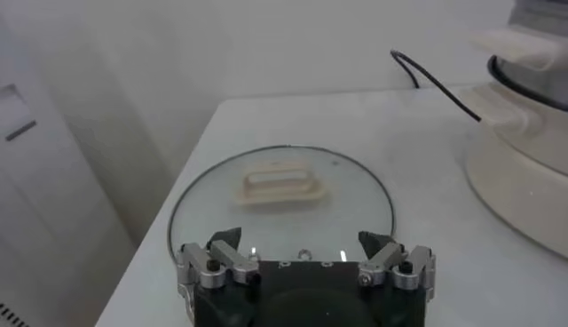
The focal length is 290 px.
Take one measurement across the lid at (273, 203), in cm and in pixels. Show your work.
Real size ≈ 28.4 cm
Edges: (177, 203), (390, 203)
Apparent size = 390 - 177 = 213 px
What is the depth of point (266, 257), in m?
0.316
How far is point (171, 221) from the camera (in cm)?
36.8
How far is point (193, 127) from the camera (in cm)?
72.5
